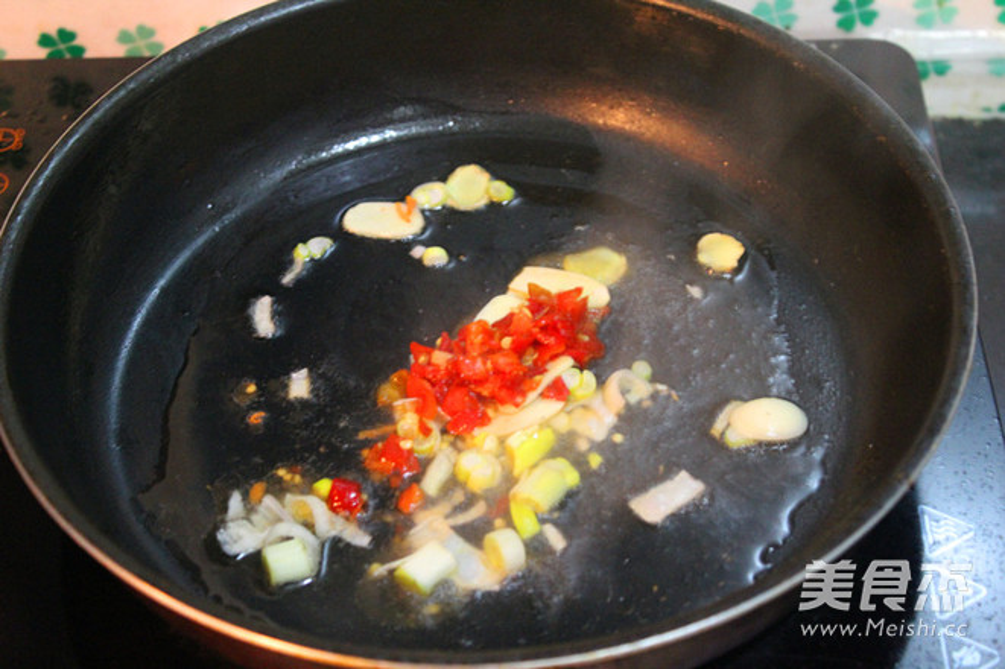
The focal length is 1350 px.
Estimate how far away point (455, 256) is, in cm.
44.2
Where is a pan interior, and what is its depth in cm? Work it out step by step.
Location: (431, 301)
Endpoints: (114, 399), (838, 380)
Size in pixels = sqrt((838 - 114)^2 + (399 - 380)^2) = 724 px
Real size ≈ 22.0 cm
Depth = focal length * real size / size in pixels = 1350 * 22.0 / 724 = 41.0 cm
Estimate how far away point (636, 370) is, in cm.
40.5
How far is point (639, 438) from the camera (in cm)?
39.2
